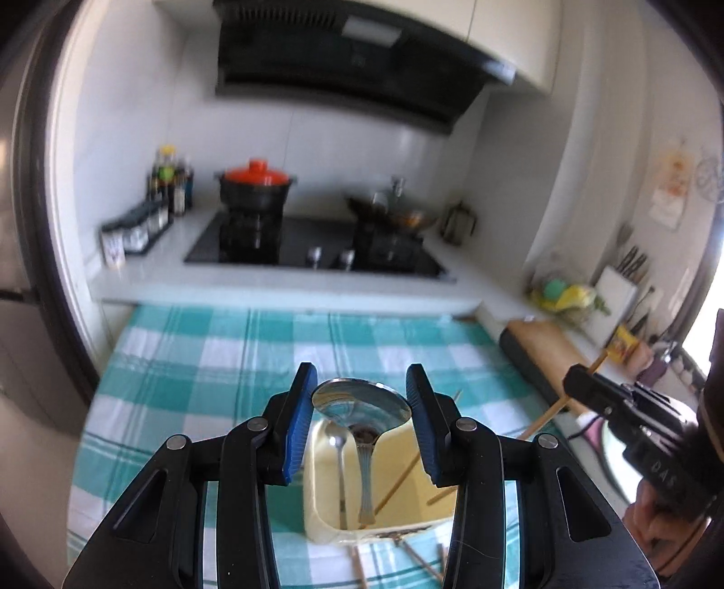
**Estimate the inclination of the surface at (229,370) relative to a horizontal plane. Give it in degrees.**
0 deg.

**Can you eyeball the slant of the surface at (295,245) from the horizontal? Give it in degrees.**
2 deg.

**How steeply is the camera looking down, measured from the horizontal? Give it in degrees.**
31 deg.

